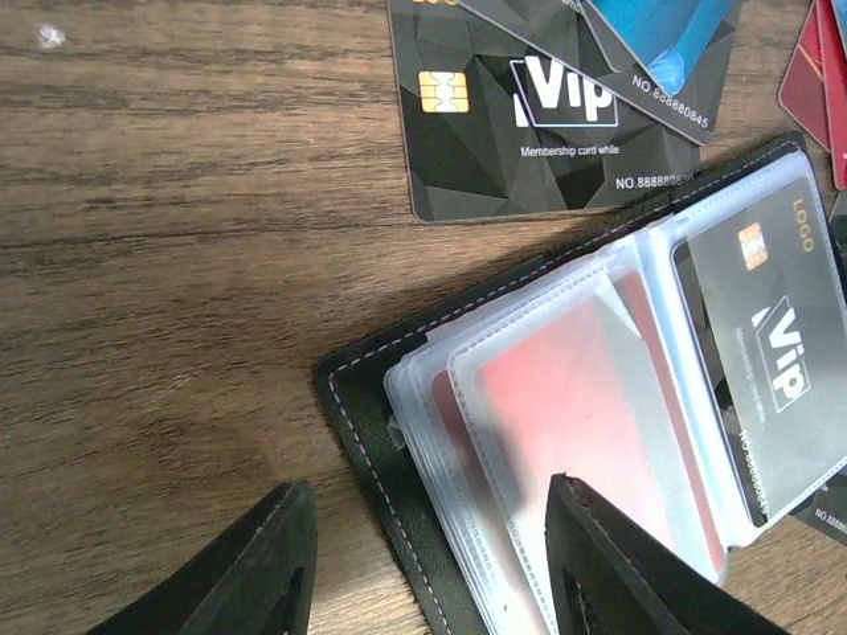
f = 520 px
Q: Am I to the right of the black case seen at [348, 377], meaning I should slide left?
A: yes
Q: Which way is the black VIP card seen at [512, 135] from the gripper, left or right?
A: right
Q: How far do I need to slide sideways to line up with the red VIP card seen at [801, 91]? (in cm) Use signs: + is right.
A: 11.2
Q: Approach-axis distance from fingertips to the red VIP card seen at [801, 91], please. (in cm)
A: 9.8
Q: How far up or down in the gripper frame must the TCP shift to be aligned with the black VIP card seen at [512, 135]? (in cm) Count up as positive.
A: 6.1
